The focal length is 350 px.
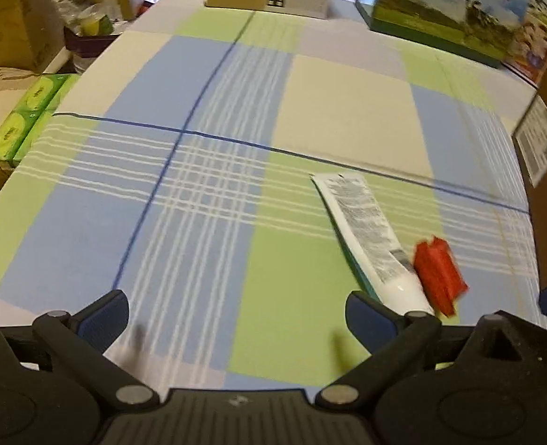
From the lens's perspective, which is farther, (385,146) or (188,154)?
(385,146)

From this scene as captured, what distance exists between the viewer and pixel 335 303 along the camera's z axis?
20.1cm

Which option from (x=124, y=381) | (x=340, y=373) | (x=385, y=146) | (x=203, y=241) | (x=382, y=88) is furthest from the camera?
(x=382, y=88)

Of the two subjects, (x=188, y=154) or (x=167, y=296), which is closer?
(x=167, y=296)

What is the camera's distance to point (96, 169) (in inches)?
9.10

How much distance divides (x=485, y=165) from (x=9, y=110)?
3.047 ft

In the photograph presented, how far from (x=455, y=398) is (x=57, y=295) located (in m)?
0.197

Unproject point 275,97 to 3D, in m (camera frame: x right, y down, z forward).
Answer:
(0.003, -0.115, 0.313)

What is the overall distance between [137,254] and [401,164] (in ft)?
0.728

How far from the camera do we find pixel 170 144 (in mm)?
257

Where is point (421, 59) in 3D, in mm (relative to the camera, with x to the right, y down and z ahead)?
(217, -228, 434)

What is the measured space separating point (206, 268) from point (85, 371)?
0.455ft

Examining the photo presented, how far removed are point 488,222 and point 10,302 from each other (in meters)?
0.361

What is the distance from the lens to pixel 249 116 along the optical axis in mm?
291

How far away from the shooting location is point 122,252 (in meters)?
0.197

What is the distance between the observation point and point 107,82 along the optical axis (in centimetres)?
29.3

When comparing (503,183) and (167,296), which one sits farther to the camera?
(503,183)

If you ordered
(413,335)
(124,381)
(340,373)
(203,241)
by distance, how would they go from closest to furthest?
(124,381)
(413,335)
(340,373)
(203,241)

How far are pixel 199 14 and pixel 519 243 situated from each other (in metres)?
0.460

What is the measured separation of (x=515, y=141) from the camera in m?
0.347

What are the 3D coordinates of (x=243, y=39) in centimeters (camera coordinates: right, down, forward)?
(-3.1, -21.6, 37.6)

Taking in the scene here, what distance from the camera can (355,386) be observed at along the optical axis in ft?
0.217

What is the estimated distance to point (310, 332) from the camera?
18.9 cm
